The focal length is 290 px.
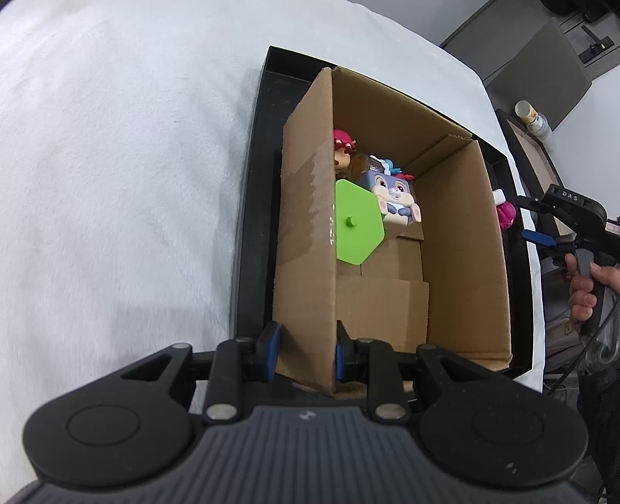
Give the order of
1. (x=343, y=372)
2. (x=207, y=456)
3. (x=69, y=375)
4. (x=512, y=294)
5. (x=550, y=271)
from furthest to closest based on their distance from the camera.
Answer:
(x=550, y=271), (x=512, y=294), (x=69, y=375), (x=343, y=372), (x=207, y=456)

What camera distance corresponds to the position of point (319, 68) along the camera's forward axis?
0.864 feet

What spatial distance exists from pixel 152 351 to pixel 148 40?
0.32 metres

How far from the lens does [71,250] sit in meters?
0.16

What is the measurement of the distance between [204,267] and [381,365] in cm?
15.3

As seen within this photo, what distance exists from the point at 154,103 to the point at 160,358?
0.23m

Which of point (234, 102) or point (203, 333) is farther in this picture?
point (234, 102)

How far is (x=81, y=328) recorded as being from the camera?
0.500 ft

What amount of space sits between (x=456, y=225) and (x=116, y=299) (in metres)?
0.28

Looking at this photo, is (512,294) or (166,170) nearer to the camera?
(166,170)

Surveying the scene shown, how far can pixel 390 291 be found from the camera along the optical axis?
23.6 centimetres

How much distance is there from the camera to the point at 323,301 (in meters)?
0.12

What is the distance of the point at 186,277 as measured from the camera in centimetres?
19.2

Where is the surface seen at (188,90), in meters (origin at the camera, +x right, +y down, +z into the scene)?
(-0.111, -0.161, 0.226)

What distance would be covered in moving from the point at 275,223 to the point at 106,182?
0.14m

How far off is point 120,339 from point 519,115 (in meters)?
1.00

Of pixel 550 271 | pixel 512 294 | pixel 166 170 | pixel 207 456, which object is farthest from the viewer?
pixel 550 271

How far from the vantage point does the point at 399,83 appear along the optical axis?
362mm

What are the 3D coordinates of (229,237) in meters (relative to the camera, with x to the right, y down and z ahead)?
(-0.056, -0.017, 0.211)

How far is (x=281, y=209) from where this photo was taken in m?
0.19

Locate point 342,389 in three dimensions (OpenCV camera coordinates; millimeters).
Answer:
(16, 56, 116)

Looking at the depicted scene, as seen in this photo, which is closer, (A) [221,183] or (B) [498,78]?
(A) [221,183]

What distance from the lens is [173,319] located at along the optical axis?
7.18 inches
